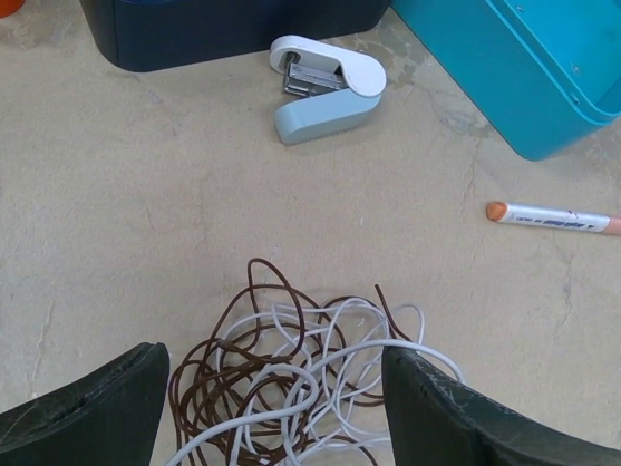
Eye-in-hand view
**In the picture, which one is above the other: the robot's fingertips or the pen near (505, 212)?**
The pen near (505, 212)

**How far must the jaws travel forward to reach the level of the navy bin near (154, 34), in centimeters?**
16.2cm

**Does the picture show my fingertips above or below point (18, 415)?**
Above

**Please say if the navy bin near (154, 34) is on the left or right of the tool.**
Left

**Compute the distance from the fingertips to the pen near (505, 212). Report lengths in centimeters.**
21.5cm

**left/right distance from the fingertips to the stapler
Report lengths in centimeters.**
2.9cm right

